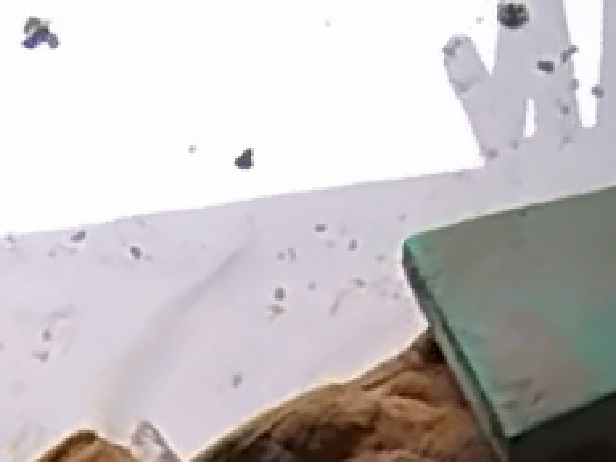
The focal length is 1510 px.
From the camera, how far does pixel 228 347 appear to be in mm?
508

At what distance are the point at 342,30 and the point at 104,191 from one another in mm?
124

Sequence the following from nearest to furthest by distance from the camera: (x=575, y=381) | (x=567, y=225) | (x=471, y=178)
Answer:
1. (x=575, y=381)
2. (x=567, y=225)
3. (x=471, y=178)

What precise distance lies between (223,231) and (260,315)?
1.51 inches

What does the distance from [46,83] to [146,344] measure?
0.150 metres

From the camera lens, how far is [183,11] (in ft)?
2.035

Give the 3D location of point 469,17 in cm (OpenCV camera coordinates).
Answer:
(6.6, -8.8, 62.0)

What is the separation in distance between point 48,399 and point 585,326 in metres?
0.177

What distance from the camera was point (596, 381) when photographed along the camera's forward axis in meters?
0.440

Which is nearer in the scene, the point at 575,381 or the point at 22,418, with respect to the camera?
the point at 575,381

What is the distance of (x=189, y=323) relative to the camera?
0.516m

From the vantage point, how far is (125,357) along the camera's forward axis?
0.502 m

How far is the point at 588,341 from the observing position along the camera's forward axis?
1.476ft

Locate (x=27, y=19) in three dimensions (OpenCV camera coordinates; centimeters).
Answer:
(-11.5, -8.7, 62.4)

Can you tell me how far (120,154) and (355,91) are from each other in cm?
9.5

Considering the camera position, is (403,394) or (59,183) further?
(59,183)

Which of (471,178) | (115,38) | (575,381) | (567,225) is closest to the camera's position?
(575,381)

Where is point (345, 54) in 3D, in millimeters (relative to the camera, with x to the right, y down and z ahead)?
(15, -71, 607)

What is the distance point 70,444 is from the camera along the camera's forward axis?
478mm

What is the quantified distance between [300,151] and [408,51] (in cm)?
7.3

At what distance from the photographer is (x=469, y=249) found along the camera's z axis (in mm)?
479

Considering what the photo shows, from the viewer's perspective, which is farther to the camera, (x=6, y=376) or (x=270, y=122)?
(x=270, y=122)

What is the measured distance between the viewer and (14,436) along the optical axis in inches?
19.45
